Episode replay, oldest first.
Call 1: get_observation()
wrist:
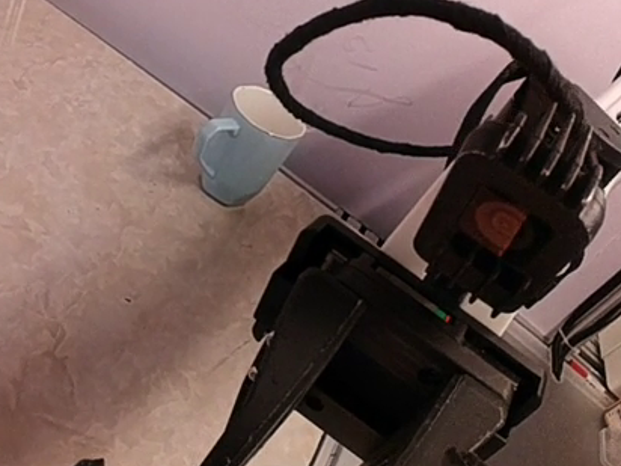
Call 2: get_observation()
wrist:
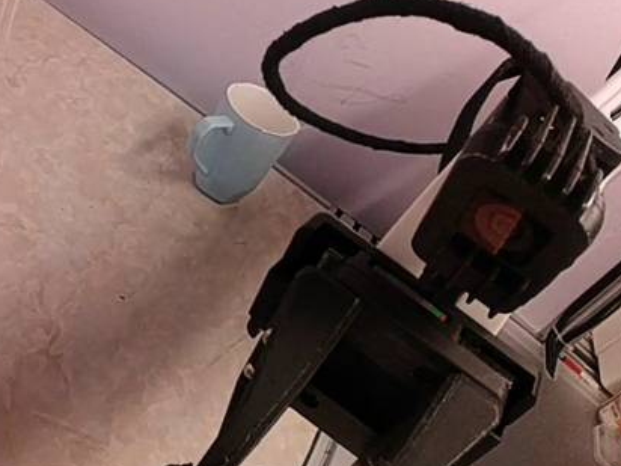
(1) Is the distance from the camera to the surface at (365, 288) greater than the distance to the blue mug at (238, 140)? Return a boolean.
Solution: false
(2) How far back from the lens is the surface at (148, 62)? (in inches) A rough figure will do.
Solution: roughly 29 inches
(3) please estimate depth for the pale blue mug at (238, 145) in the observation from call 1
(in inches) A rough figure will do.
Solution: roughly 20 inches
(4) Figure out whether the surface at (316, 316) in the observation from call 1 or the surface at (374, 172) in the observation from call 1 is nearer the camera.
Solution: the surface at (316, 316) in the observation from call 1
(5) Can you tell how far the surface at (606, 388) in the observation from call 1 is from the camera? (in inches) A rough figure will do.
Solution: roughly 30 inches
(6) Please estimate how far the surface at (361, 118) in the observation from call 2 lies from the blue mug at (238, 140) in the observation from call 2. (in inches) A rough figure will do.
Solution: roughly 10 inches
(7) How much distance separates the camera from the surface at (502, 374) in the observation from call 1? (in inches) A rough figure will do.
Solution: roughly 7 inches
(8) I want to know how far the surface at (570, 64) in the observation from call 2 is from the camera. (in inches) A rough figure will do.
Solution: roughly 22 inches
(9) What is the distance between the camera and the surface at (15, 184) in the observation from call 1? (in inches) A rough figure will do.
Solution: roughly 17 inches
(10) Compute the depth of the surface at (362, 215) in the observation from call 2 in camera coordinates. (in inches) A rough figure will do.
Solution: roughly 30 inches
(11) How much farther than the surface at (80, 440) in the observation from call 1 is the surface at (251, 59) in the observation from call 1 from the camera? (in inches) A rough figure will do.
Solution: roughly 15 inches
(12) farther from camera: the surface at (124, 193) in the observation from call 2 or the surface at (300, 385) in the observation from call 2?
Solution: the surface at (124, 193) in the observation from call 2
